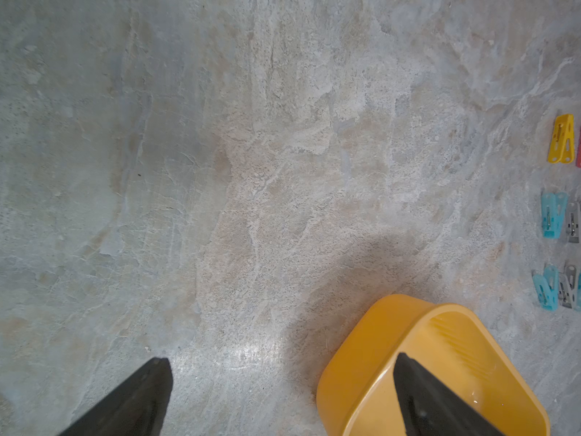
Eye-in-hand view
> Is point column 512, row 175 farther from the camera than point column 464, row 414? Answer yes or no.
Yes
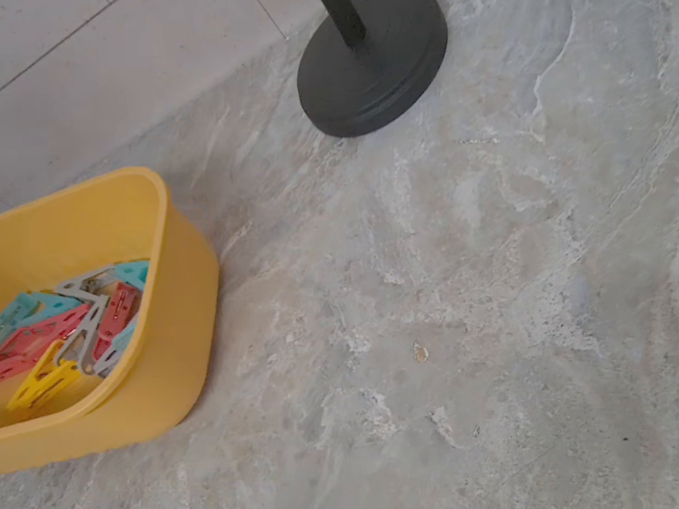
> Is point column 45, row 122 farther from the camera than point column 414, row 237? Answer yes or no.
Yes
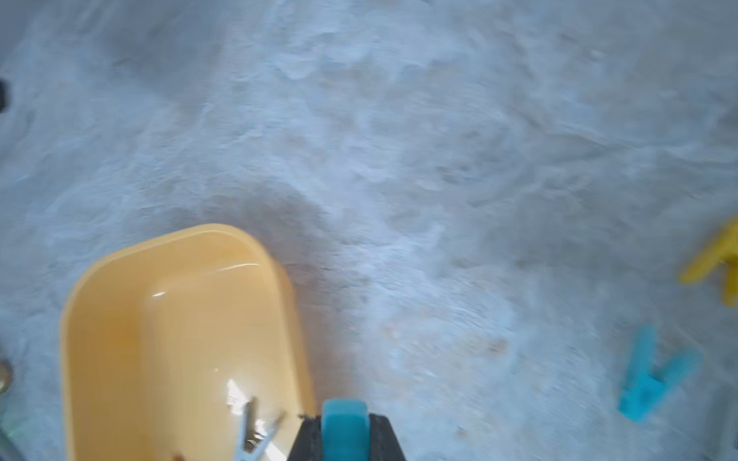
> Is point column 734, row 237 farther from the camera than point column 113, row 247? Answer yes or no.
No
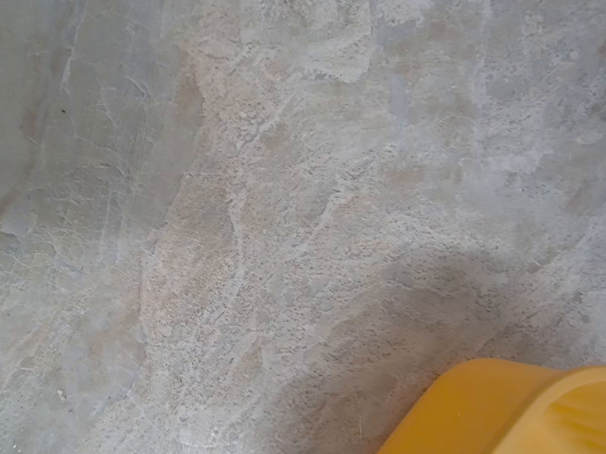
> Is point column 550, row 399 farther from the camera than point column 548, row 273? Answer yes or no.
No
